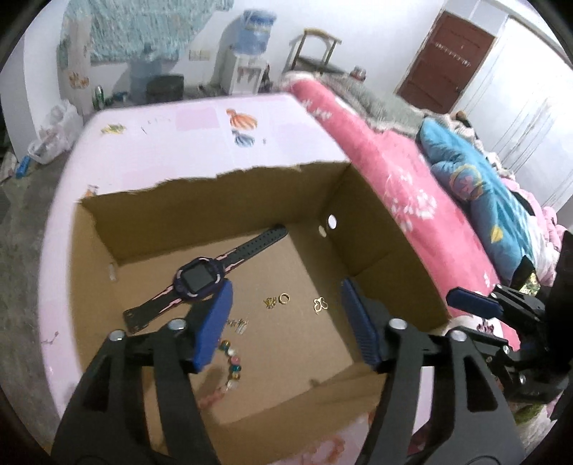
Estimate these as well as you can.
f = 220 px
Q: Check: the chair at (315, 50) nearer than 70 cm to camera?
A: no
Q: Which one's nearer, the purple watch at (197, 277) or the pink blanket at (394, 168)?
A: The purple watch, I think.
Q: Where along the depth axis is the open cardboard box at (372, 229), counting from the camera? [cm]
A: 24.4 cm or so.
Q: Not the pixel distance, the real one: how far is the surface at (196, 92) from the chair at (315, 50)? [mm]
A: Estimated: 1146 mm.
